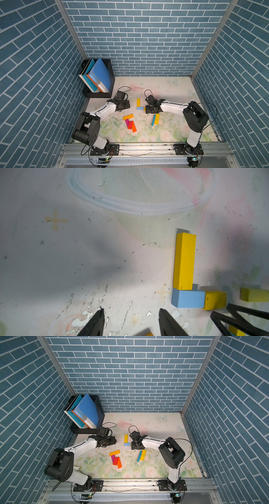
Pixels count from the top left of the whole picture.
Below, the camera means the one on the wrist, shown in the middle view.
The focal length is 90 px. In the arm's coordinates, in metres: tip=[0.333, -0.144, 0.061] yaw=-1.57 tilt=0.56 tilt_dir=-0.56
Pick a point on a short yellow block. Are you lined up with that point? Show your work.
Short yellow block: pixel (215, 300)
Going straight down, the gripper lands at: (121, 293)
Gap right in the image ~ 0.179 m
Gap up in the image ~ -0.027 m
Image right, in the arm's axes = (cos(yaw), sin(yaw)) = (cos(-1.57), sin(-1.57)) = (0.001, -1.000)
Image up, in the arm's axes = (-sin(yaw), cos(yaw)) = (1.000, 0.001)
Move = gap right * image right + gap up * image up = 0.179 * (0.001, -1.000) + (-0.027) * (1.000, 0.001) = (-0.027, -0.179) m
Goal = tip + move = (0.333, -0.144) + (-0.027, -0.179) = (0.306, -0.323) m
Length of the move = sqrt((-0.027)**2 + (-0.179)**2) = 0.181 m
Lined up (within 0.02 m)? 0.181 >= 0.02, so no
